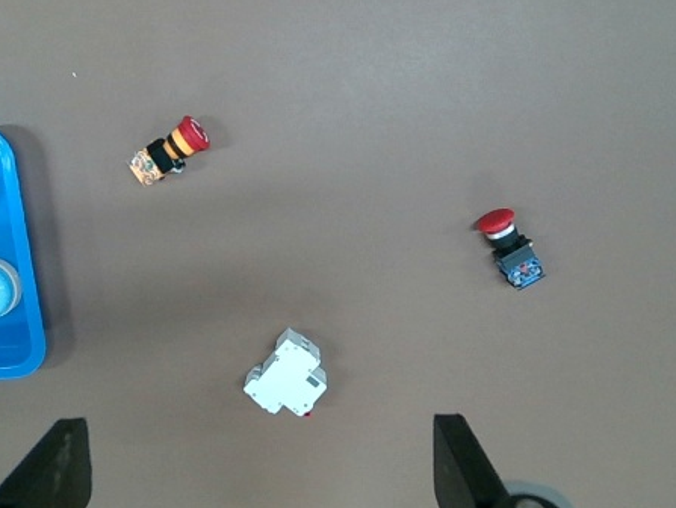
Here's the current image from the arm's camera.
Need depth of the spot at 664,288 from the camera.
25.1 inches
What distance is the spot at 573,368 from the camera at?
25.8 inches
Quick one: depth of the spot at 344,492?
26.8 inches
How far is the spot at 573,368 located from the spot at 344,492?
11.4 inches
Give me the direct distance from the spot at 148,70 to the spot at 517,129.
14.8 inches
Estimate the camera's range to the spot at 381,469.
26.6 inches
